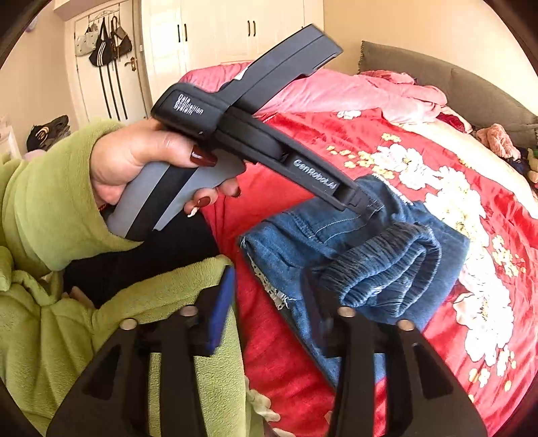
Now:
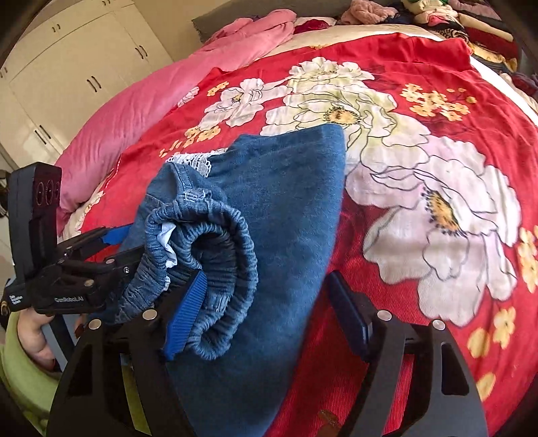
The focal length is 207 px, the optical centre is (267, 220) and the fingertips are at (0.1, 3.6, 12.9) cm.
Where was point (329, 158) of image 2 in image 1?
[463, 254]
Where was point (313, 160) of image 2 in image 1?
[457, 250]
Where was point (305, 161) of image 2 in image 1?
[454, 248]
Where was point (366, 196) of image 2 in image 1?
[463, 280]
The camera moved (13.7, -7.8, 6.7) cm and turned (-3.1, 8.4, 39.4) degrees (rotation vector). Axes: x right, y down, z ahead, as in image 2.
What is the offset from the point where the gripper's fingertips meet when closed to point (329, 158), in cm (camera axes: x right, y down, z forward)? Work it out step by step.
Same point in image 1: (463, 254)
Lens distortion: too large to triangulate
Depth ≈ 11.8 cm
Right of the camera ≈ 3.8 cm
Down from the camera ≈ -3.8 cm
Offset = (right, down, depth) − fingertips = (3.8, -3.8, 11.8) − (0.1, 3.6, 12.9) = (3.7, -7.4, -1.1) cm
Between the fingers? no
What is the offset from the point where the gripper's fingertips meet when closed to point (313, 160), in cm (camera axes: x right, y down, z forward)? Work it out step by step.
Same point in image 1: (457, 250)
Lens distortion: too large to triangulate
Depth ≈ 12.2 cm
Right of the camera ≈ 2.9 cm
Down from the camera ≈ -3.7 cm
Offset = (right, down, depth) − fingertips = (2.9, -3.7, 12.2) − (0.1, 3.6, 12.9) = (2.8, -7.3, -0.7) cm
Between the fingers? no
